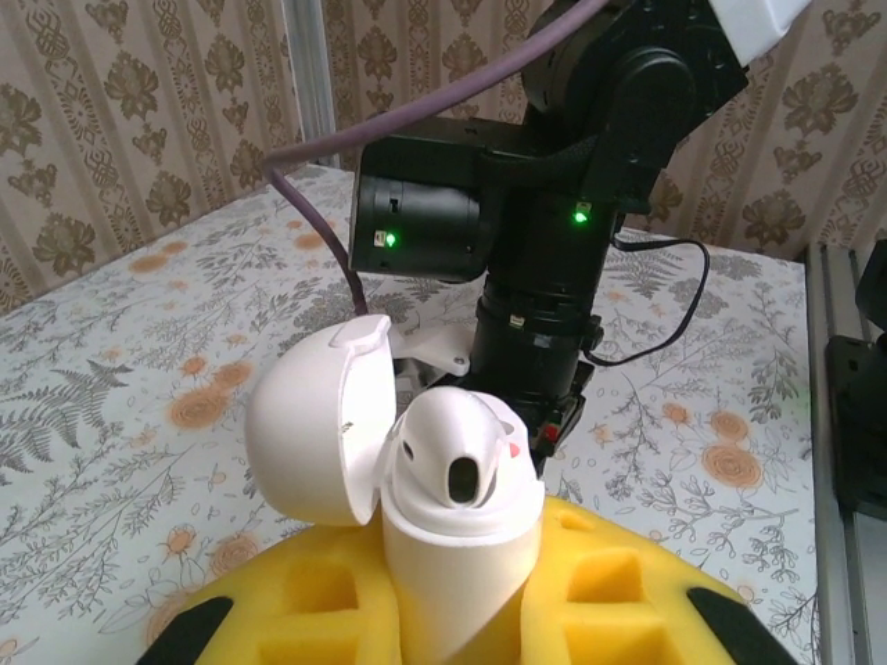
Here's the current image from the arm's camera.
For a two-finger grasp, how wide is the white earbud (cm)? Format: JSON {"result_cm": 1.3}
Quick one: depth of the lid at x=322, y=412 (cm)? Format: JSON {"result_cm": 5.9}
